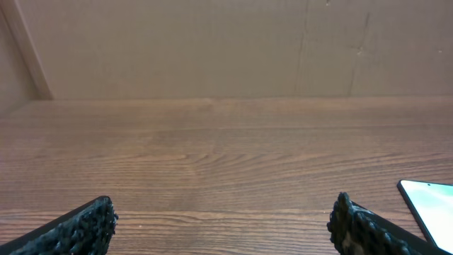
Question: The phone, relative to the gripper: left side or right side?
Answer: Right

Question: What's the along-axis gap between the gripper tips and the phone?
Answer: 161mm

